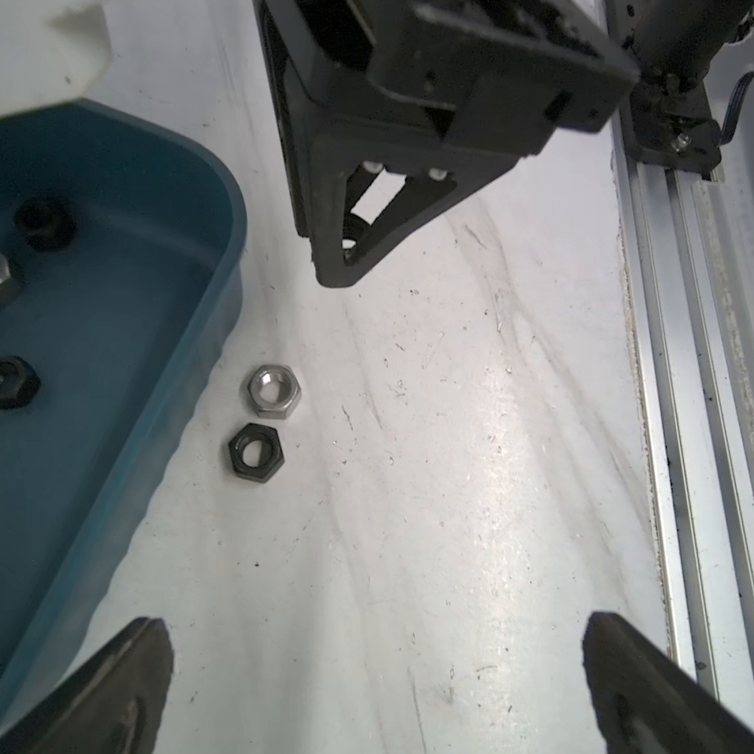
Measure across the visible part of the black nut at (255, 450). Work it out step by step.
Physical size ≈ 2.6 cm
Opposite edges: (249, 424), (263, 481)
Size in the image = √((263 − 249)² + (481 − 424)²) = 59 px
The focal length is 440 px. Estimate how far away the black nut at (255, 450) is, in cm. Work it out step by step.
Depth = focal length × physical size ÷ size in the image = 440 × 2.6 ÷ 59 = 19.4 cm
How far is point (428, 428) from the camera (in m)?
0.232
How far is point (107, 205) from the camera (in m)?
0.236
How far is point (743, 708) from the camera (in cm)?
20.9
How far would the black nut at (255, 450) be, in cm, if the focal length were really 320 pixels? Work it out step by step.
Depth = focal length × physical size ÷ size in the image = 320 × 2.6 ÷ 59 = 14.1 cm
